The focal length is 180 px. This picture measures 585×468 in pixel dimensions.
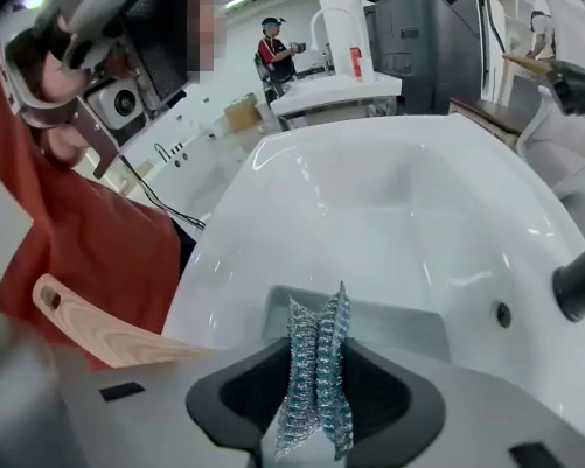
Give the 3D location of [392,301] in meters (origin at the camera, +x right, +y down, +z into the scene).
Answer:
(0.118, 0.080, 0.178)

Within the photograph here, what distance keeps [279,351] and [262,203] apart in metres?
0.191

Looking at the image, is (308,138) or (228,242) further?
(308,138)

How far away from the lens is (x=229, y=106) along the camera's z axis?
2.818 m

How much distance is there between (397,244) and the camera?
218 millimetres

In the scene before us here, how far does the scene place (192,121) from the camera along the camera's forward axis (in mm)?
2850

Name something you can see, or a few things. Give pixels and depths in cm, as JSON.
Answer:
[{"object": "white sink", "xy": [380, 191], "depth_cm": 25.5}]

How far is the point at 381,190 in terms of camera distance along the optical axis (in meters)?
0.255

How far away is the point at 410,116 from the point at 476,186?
213mm

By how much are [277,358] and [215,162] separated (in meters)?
2.649

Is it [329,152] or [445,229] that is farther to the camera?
[329,152]

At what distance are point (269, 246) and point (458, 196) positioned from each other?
9.35 inches

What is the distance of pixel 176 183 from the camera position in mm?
1821

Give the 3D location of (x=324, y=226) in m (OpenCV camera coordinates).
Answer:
(0.049, -0.011, 0.271)

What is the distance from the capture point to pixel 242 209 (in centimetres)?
22.1

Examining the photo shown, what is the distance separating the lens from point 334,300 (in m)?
0.099

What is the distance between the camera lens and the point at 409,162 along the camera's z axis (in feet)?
0.726

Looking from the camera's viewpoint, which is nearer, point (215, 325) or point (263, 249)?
point (215, 325)
